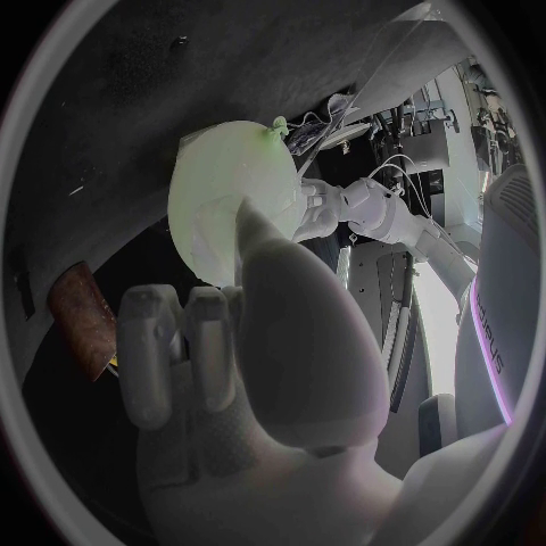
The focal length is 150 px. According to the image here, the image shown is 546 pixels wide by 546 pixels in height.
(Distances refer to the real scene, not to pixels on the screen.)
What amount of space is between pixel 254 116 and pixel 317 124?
0.173 meters

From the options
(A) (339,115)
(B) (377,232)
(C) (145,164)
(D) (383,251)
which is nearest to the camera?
(C) (145,164)

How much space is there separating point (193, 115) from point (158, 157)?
0.052m

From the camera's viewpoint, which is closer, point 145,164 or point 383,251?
point 145,164

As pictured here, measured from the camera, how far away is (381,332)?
132.3 cm

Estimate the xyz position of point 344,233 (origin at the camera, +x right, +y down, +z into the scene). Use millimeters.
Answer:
(1318, -541, 2455)

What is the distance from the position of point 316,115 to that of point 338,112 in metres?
0.063

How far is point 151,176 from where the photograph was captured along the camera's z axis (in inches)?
5.27

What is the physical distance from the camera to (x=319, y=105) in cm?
20.4

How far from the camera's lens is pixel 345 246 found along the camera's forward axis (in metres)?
2.520

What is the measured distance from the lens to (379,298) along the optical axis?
156.6 cm

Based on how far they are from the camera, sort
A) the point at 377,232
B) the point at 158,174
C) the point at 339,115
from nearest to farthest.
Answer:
1. the point at 158,174
2. the point at 339,115
3. the point at 377,232

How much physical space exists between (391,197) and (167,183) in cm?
45.8

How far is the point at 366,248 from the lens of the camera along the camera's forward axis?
217.6cm

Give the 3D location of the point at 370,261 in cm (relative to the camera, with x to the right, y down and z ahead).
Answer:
(151.6, -13.6, 199.1)

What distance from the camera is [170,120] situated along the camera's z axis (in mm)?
82

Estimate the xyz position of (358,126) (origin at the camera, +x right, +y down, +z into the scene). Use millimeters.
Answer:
(791, -1023, 973)

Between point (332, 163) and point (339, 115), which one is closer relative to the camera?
point (339, 115)

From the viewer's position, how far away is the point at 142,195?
150 mm

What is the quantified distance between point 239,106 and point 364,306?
199.5cm

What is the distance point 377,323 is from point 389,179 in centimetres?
148.6

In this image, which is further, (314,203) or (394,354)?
(394,354)

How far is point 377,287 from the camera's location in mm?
1672
